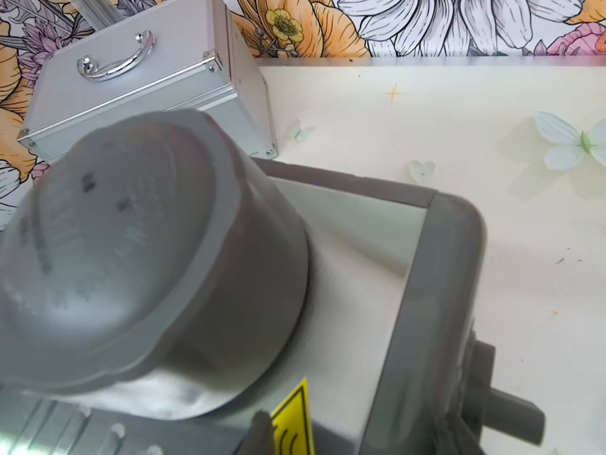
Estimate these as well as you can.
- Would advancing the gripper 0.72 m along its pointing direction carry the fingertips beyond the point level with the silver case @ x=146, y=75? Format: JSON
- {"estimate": true}
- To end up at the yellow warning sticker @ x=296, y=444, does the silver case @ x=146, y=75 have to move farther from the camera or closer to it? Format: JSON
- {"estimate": "closer"}
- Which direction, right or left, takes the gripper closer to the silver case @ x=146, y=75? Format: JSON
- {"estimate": "left"}
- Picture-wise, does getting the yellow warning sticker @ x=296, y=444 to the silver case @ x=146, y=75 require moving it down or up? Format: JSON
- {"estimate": "up"}
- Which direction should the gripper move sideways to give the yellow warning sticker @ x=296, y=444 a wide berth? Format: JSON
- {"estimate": "right"}
